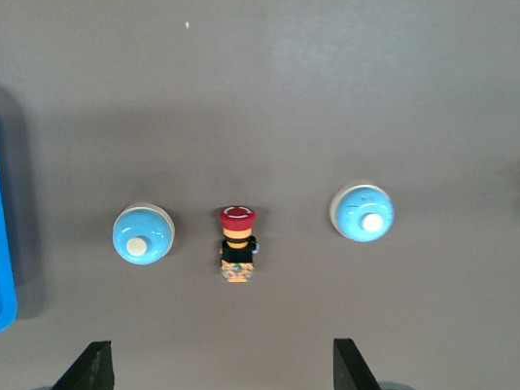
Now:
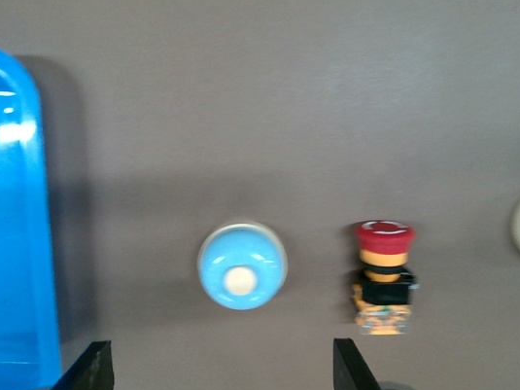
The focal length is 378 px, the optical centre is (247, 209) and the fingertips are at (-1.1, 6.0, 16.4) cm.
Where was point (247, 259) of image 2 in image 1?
[144, 231]
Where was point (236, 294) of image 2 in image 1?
[135, 254]
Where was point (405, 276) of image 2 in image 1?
[251, 244]
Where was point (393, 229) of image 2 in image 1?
[242, 213]
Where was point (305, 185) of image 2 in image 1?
[187, 180]
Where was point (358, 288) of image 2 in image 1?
[222, 251]
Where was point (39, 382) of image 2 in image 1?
[0, 313]
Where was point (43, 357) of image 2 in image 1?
[3, 296]
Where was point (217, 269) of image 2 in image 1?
[124, 237]
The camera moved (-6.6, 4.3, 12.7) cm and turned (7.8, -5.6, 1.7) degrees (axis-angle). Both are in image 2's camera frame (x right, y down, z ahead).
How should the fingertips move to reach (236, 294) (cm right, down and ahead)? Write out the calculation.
Match in image 1: (135, 254)
Lens distortion: small
With the camera's turn undone = (135, 254) rotated by (-7.8, 5.6, -1.7) degrees = (174, 308)
Shift in x = 174 - 236 = -62 px
Pixels from centre = 174 - 247 = -73 px
Depth = (focal length * move right - pixels from centre * move ahead) / shift = (378 * (-6.6) - (-73) * 12.7) / (-62) = (-2494.8 - (-927.1)) / (-62) = -1567.7 / (-62) = 25.3 cm
Right of the camera = (x - centre x) * depth / focal length = (236 - 247) * 25.3 / 378 = -0.7 cm
Down from the camera = (y - centre y) * depth / focal length = (294 - 209) * 25.3 / 378 = 5.7 cm
From the fingertips = (right, down, depth) - fingertips = (-0.7, 5.7, 25.3) - (-1.1, 6.0, 16.4) = (0.4, -0.3, 8.9) cm
If I closed now, would that point be between the fingertips? no
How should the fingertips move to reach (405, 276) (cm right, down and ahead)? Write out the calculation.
Match in image 1: (251, 244)
Lens distortion: small
With the camera's turn undone = (251, 244) rotated by (-7.8, 5.6, -1.7) degrees = (291, 297)
Shift in x = 291 - 405 = -114 px
Pixels from centre = 291 - 247 = 44 px
Depth = (focal length * move right - pixels from centre * move ahead) / shift = (378 * (-6.6) - 44 * 12.7) / (-114) = (-2494.8 - 558.8) / (-114) = -3053.6 / (-114) = 26.8 cm
Right of the camera = (x - centre x) * depth / focal length = (405 - 247) * 26.8 / 378 = 11.2 cm
Down from the camera = (y - centre y) * depth / focal length = (276 - 209) * 26.8 / 378 = 4.8 cm
From the fingertips = (right, down, depth) - fingertips = (11.2, 4.8, 26.8) - (-1.1, 6.0, 16.4) = (12.3, -1.2, 10.4) cm
If I closed now, would that point be between the fingertips? no
